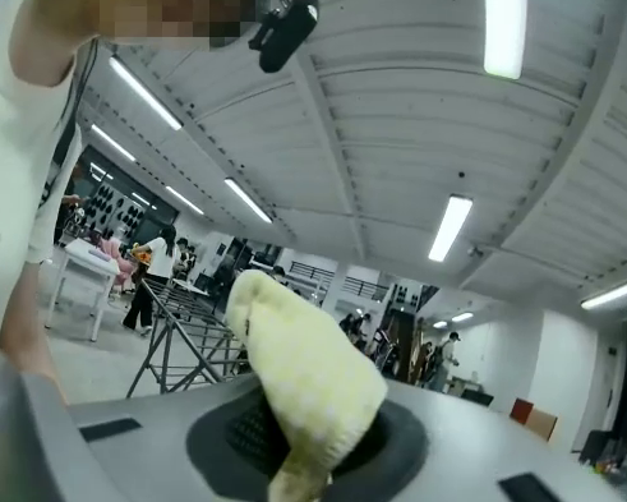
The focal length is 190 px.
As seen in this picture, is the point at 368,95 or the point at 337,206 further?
the point at 337,206

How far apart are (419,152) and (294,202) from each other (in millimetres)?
2251

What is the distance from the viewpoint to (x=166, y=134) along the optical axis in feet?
8.707

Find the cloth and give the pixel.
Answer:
(308, 378)

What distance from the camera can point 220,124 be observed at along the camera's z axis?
218.3cm

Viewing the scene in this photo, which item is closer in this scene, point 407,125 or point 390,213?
point 407,125

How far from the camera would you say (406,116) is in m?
1.351

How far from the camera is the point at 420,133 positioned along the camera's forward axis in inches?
55.95

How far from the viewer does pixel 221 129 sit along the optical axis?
226.6 centimetres

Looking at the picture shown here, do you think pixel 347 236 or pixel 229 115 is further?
pixel 347 236

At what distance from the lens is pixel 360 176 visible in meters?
2.232

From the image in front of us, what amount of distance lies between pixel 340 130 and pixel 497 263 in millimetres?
2947

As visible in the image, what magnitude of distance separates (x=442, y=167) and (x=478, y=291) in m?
2.798

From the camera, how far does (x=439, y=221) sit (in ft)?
7.422

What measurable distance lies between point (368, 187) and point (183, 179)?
4293 mm

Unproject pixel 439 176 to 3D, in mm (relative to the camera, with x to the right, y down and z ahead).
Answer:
(1269, -779, 1700)

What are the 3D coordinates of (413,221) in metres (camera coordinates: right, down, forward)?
(1.398, -0.436, 2.532)

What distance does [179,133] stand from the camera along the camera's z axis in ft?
8.342
